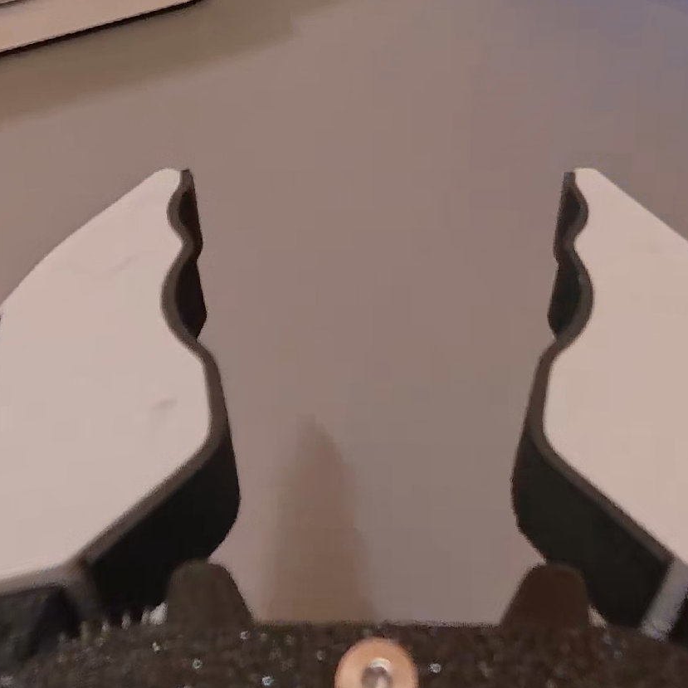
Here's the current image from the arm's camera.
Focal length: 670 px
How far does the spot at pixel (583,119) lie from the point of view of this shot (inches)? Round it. 12 inches.
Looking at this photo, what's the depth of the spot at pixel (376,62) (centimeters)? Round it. 33 centimeters.
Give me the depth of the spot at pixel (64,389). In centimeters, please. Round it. 8 centimeters.
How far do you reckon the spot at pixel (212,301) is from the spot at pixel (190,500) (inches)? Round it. 7 inches.
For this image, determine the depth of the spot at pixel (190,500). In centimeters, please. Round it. 7 centimeters.
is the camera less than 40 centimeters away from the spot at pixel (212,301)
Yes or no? Yes.
